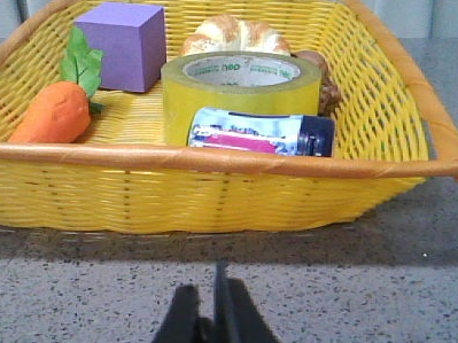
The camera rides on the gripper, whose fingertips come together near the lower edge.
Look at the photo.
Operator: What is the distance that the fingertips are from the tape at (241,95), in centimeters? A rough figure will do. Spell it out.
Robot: Twenty-four centimetres
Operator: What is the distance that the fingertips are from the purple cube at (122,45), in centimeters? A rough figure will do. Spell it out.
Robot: Thirty-nine centimetres
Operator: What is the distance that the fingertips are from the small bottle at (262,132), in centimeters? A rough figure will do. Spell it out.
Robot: Twenty centimetres
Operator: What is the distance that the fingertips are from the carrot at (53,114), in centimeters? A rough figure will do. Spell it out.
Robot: Twenty-nine centimetres
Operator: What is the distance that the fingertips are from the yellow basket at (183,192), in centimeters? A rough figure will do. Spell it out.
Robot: Fifteen centimetres
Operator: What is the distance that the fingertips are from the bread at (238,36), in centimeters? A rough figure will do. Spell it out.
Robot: Forty centimetres
